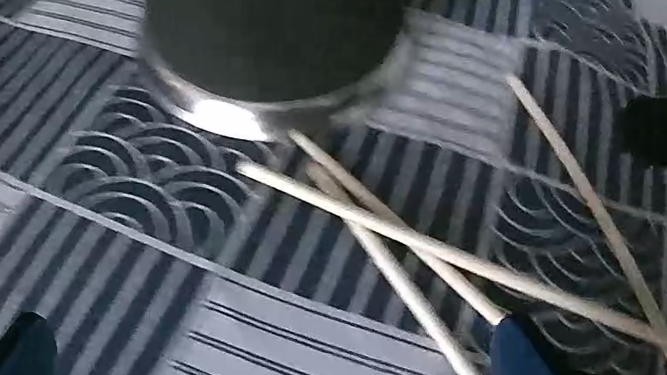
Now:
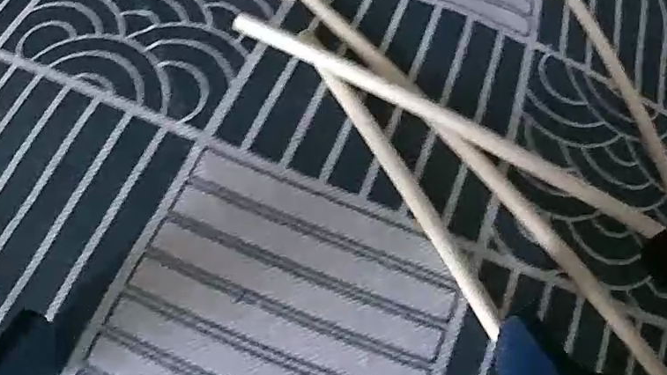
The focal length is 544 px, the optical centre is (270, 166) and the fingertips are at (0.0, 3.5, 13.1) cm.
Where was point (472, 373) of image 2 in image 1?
out of view
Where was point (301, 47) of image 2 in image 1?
[296, 186]
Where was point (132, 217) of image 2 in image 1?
[160, 335]
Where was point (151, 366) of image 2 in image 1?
out of view
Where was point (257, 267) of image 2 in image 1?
out of view
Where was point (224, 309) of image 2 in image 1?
out of view
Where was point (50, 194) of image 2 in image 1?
[89, 316]
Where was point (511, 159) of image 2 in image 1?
[482, 273]
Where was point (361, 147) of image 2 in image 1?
[351, 270]
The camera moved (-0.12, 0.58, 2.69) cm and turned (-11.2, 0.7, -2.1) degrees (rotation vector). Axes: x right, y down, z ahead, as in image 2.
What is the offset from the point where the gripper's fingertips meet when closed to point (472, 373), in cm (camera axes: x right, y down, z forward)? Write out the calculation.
In image 1: out of view, so can't triangulate
Depth ≈ 11.4 cm
Right of the camera ≈ 4.7 cm
Down from the camera ≈ 4.9 cm
From the fingertips = (right, down, depth) - fingertips = (4.7, 4.9, 11.4) - (0.0, 3.5, 13.1) = (4.7, 1.4, -1.7) cm
Is that point where the fingertips would close? maybe
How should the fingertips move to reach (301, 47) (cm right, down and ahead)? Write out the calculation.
In image 1: (296, 186)
Lens distortion: too large to triangulate
Depth ≈ 14.3 cm
Right of the camera = (x - centre x) · depth / focal length = (301 - 270) · 14.3 / 544 = 0.8 cm
Down from the camera = (y - centre y) · depth / focal length = (47 - 166) · 14.3 / 544 = -3.1 cm
From the fingertips = (right, down, depth) - fingertips = (0.8, -3.1, 14.3) - (0.0, 3.5, 13.1) = (0.8, -6.6, 1.2) cm
Is that point where the fingertips would close? no
